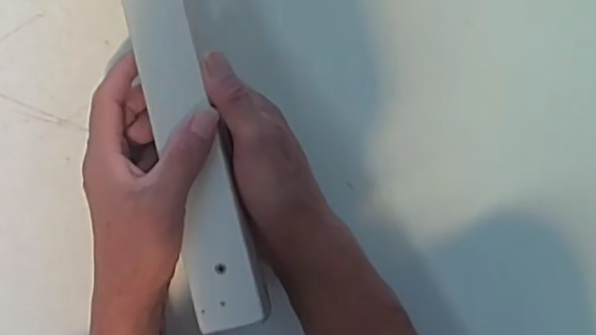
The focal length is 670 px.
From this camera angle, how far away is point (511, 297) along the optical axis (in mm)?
545

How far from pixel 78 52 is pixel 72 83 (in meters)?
0.025

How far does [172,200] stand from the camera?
1.383ft

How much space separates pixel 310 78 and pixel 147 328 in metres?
0.227

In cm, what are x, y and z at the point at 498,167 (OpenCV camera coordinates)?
(14.9, -0.1, 54.3)

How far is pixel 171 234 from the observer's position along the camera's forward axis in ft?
1.397

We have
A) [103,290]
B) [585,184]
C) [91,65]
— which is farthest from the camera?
[585,184]

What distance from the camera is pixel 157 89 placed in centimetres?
43.2

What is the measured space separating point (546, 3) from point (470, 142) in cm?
12.2

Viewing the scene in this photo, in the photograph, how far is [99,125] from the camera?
1.392 feet

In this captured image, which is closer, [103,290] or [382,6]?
[103,290]

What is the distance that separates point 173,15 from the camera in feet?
1.428

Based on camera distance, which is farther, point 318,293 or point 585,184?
point 585,184

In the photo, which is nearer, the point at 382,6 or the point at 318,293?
the point at 318,293

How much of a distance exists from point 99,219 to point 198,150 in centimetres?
7.8

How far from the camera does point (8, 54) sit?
482 millimetres

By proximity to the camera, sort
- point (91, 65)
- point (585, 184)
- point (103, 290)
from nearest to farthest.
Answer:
1. point (103, 290)
2. point (91, 65)
3. point (585, 184)

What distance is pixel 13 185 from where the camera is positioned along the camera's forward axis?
0.483 meters

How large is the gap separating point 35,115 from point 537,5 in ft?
1.295

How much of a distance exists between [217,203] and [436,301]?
0.206 m

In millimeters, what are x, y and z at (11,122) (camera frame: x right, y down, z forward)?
(-218, -33, 483)

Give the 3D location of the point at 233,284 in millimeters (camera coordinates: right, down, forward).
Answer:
(-42, 73, 426)

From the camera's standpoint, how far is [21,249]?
486 mm
